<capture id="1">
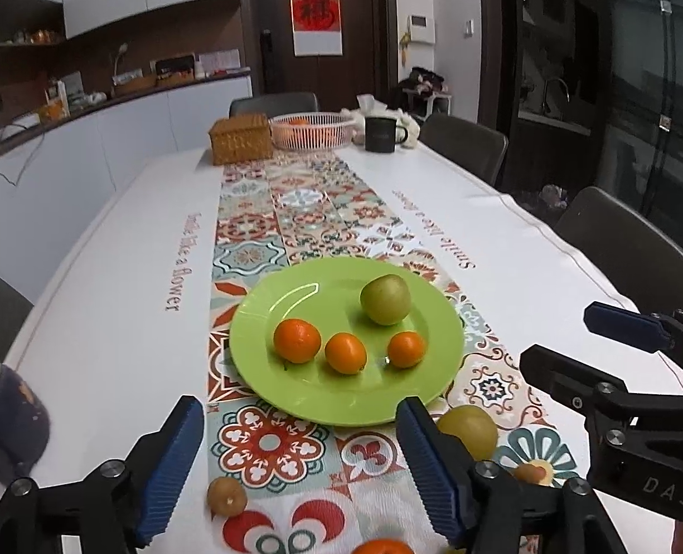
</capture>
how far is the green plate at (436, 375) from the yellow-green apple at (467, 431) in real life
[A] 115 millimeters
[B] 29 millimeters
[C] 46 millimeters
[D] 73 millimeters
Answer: D
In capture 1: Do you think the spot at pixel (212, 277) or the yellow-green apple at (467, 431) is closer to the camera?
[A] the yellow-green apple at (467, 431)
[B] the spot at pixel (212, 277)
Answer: A
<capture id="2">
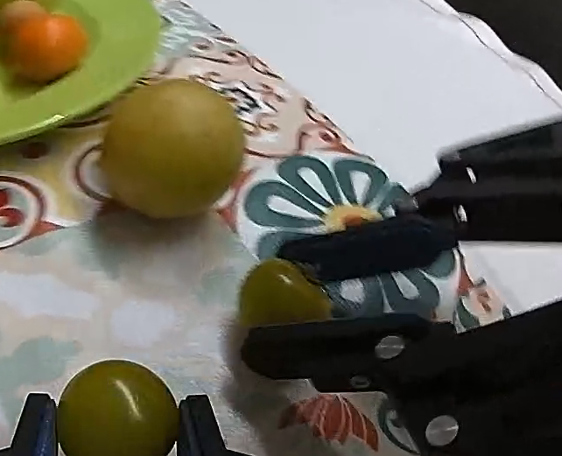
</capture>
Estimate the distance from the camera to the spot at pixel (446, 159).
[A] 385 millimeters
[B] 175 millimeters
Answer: B
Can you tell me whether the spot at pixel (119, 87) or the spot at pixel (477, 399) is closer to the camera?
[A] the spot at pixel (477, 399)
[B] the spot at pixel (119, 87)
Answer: A
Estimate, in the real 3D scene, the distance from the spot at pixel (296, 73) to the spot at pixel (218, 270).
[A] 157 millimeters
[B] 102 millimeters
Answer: A
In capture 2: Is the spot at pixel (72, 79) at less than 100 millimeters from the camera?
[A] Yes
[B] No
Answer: B
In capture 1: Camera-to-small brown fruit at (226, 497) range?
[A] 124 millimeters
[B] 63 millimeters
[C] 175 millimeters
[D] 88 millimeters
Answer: C
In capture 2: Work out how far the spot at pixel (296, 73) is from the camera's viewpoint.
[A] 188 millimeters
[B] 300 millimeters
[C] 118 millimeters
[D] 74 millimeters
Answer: B
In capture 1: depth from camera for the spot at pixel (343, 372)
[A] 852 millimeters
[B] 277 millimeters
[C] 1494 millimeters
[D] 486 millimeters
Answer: B
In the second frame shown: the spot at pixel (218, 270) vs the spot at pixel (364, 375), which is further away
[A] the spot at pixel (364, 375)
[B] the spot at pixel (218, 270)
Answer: B
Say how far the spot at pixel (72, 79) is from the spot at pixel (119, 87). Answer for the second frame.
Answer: 29 millimeters
